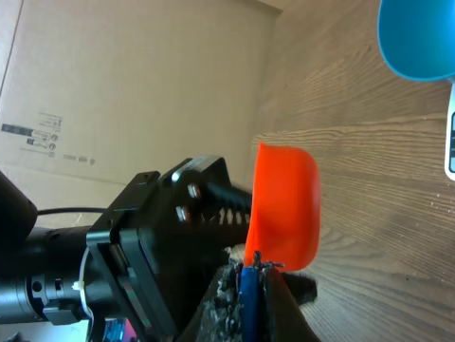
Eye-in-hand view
[request] The orange-red scoop — real length (mm)? Return JSON.
[reply] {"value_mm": 50}
[request] Tell me the distance between the camera and the orange-red scoop. I need it in mm. Return JSON.
[reply] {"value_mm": 126}
[request] Find the true width of the orange-red scoop. I need it in mm. Return JSON.
[reply] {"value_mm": 29}
